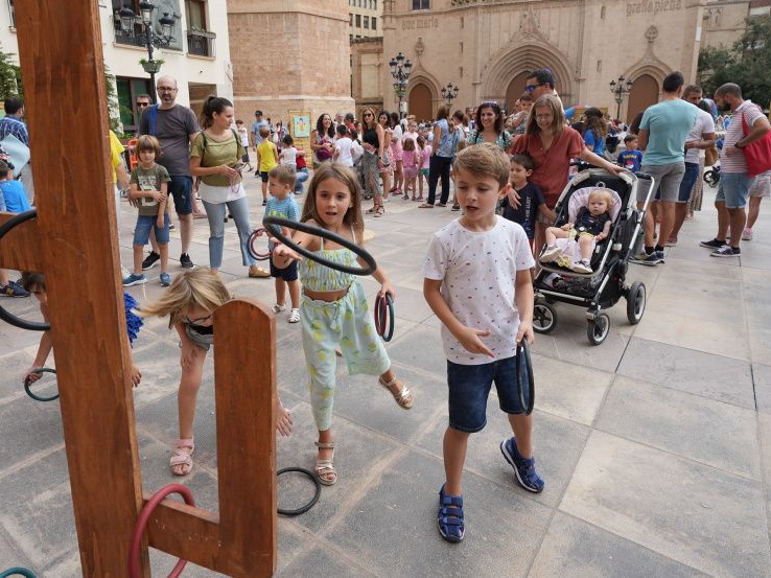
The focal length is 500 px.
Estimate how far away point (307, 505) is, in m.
2.268
